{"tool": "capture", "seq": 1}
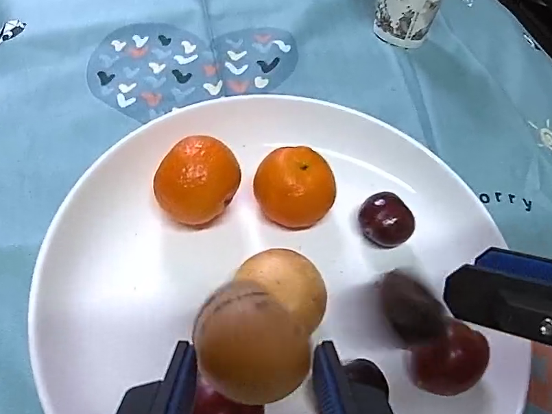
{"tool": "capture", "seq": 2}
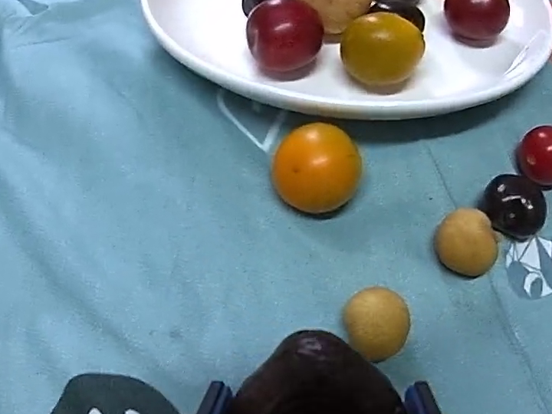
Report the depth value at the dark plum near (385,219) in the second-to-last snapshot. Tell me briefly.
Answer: Approximately 22.2 centimeters.
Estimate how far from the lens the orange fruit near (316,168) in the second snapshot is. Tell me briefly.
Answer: About 18.7 centimeters from the camera.
